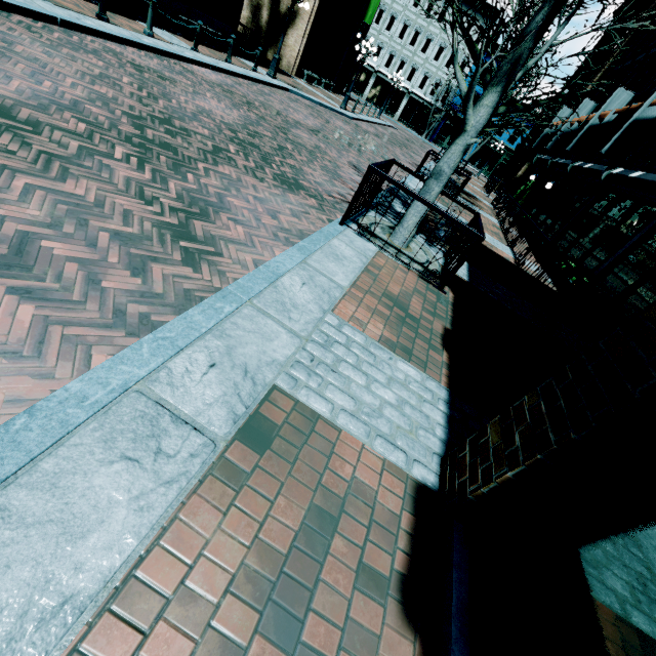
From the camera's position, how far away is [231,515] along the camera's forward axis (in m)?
1.73

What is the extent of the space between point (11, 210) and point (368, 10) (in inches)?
1279

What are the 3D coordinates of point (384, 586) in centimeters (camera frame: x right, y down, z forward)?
(32, 144, 183)

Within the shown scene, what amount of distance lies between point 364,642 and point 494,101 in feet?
20.5

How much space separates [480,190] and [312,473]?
26469mm

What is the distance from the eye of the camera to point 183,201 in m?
4.06

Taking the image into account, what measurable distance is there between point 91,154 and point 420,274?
16.0ft

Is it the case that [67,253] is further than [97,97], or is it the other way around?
[97,97]

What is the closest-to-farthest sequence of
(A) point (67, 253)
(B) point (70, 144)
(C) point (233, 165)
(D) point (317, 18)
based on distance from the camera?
(A) point (67, 253), (B) point (70, 144), (C) point (233, 165), (D) point (317, 18)

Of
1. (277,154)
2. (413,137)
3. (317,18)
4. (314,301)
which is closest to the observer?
(314,301)

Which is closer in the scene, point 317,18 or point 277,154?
point 277,154

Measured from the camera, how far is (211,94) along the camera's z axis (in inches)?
337

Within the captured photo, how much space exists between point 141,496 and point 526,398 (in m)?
2.30

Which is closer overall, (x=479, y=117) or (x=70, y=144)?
(x=70, y=144)

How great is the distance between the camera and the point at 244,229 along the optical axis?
424cm

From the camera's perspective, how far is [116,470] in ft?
5.32

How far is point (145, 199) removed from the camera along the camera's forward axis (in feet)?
12.1

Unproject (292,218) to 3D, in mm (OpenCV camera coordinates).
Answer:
(-558, -1721, 5172)

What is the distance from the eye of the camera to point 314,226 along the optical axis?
5.36 meters

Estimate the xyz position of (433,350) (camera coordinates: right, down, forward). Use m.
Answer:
(1.27, 0.27, 3.96)

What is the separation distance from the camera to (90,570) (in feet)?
4.39

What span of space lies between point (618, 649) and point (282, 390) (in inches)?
81.8

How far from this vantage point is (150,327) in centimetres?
250
